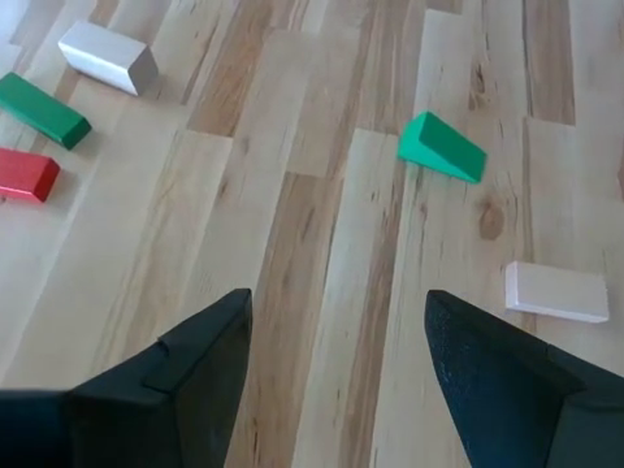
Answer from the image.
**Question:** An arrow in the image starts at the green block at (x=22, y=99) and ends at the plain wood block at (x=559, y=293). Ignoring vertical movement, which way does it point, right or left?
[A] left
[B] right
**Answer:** [B]

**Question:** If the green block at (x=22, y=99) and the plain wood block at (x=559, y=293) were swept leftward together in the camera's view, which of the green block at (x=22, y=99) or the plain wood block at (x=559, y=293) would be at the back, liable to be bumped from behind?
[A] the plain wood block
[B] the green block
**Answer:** [A]

